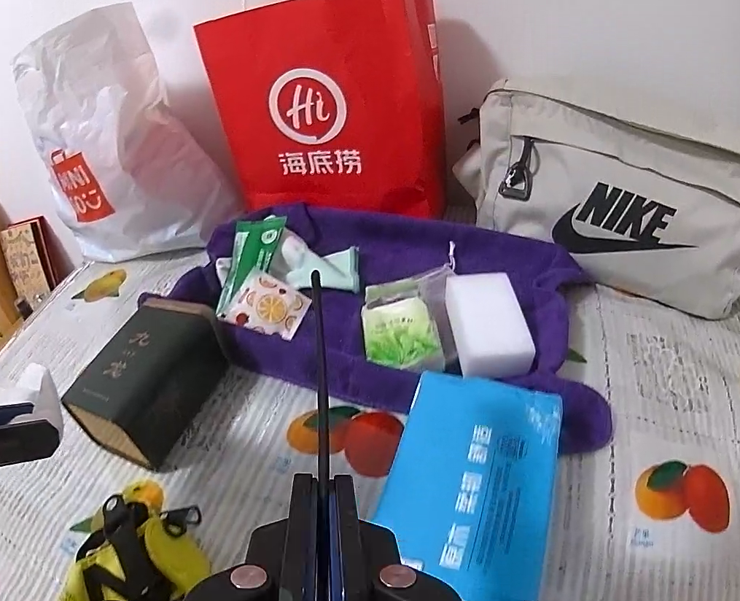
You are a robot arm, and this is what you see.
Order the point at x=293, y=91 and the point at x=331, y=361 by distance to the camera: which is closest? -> point at x=331, y=361
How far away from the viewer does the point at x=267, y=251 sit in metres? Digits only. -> 0.430
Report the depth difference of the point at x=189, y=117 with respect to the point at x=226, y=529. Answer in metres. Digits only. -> 0.337
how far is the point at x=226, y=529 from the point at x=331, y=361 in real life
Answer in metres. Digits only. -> 0.137
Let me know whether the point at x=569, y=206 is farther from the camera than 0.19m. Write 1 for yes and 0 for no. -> 1
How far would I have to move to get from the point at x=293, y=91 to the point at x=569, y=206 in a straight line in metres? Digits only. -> 0.290
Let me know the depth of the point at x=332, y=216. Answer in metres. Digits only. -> 0.492
